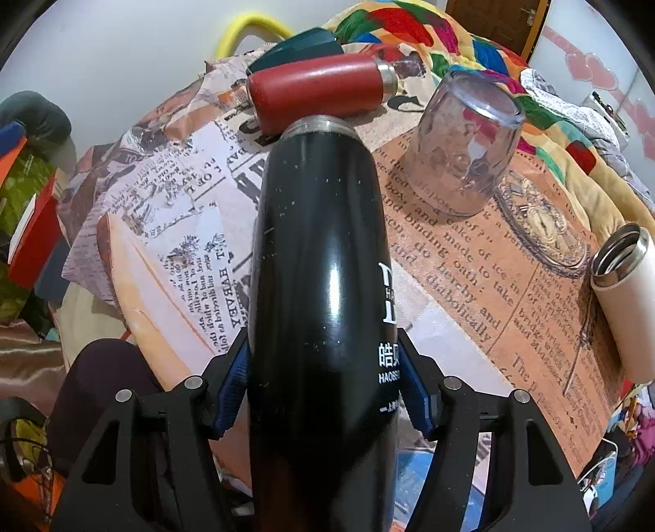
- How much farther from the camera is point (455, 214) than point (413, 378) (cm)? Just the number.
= 8
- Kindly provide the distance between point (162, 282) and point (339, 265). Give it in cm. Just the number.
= 14
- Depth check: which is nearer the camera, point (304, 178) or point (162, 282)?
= point (304, 178)
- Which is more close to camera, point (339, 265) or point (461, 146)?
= point (339, 265)
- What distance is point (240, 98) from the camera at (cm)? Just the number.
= 37
